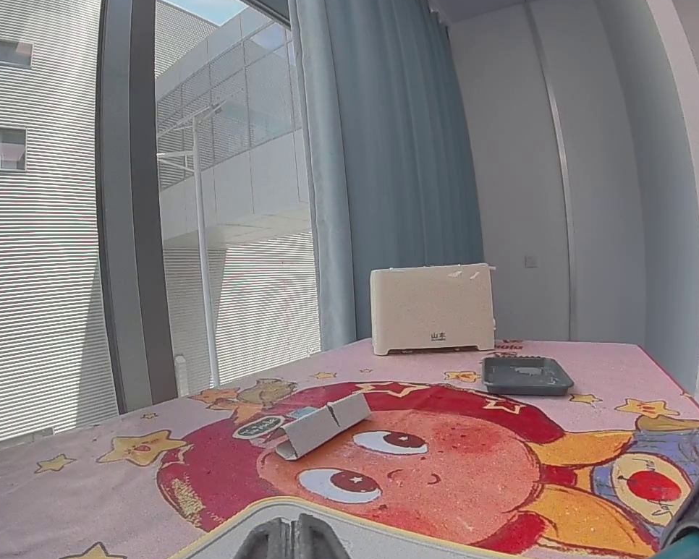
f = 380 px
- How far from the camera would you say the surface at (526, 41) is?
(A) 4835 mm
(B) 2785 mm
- (B) 2785 mm
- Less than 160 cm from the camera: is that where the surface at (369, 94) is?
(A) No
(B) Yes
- (B) Yes
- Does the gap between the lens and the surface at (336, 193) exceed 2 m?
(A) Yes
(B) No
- (B) No
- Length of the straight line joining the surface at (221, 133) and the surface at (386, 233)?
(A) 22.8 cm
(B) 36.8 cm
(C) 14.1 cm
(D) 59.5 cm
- (D) 59.5 cm
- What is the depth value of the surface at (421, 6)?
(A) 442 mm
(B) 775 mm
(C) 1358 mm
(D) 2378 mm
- (D) 2378 mm
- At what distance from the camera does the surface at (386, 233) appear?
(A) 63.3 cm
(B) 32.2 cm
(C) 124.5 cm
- (C) 124.5 cm
